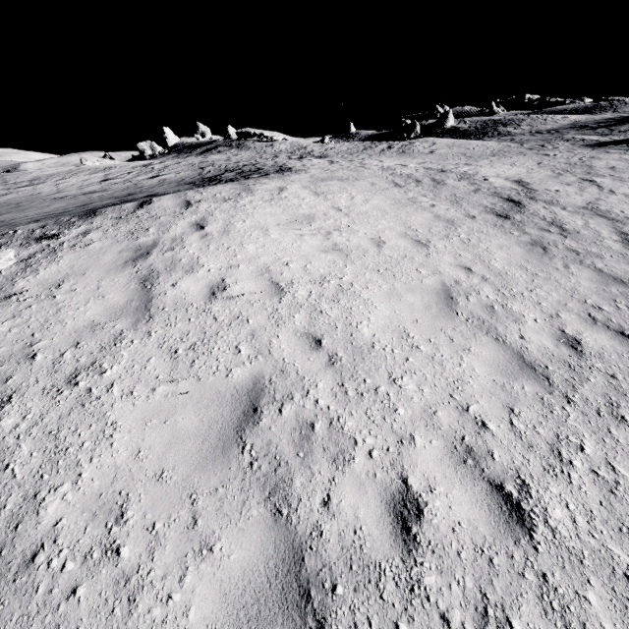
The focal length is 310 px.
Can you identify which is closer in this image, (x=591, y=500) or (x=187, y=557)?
(x=187, y=557)

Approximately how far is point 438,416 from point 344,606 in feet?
6.98

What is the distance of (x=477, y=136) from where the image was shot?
152ft

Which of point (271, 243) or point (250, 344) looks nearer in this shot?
point (250, 344)

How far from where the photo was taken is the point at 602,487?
10.8 ft

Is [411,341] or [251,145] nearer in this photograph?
[411,341]

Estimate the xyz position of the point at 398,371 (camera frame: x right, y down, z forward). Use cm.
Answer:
(115, 79, 431)

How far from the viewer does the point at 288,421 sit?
3.70m

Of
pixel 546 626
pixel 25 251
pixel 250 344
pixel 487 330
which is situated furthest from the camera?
pixel 25 251

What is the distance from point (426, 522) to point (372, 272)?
4444mm

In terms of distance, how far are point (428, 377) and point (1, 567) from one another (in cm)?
464

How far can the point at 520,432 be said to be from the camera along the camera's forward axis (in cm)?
373

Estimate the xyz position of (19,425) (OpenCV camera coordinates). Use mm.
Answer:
(-3316, 1241, 3531)

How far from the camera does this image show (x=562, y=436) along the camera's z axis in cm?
374

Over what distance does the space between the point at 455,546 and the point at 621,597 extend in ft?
4.34

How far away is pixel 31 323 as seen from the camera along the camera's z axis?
470 centimetres

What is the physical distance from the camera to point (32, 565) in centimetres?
263

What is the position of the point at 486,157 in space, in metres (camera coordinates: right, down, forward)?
(12.06, -11.02, 22.11)

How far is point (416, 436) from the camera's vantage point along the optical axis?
3605 millimetres

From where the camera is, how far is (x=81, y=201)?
12.0m

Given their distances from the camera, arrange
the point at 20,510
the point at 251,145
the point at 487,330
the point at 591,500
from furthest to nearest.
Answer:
the point at 251,145 > the point at 487,330 > the point at 591,500 > the point at 20,510

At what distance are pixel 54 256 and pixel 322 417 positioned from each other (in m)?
6.08

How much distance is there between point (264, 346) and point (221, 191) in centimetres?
634
